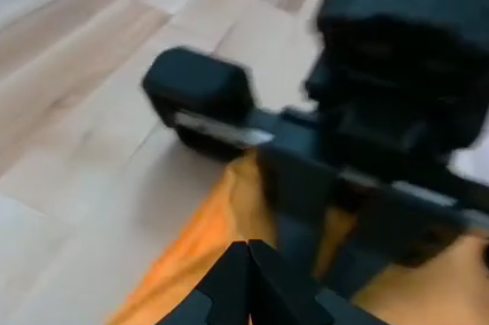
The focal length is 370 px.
Measured only along the gripper's pointing direction, how far away from the fingertips is the orange cloth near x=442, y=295 (meters)?
0.035 meters in the pointing direction.

Gripper pointing at the orange cloth with under 0.04 meters of offset from its axis?
no

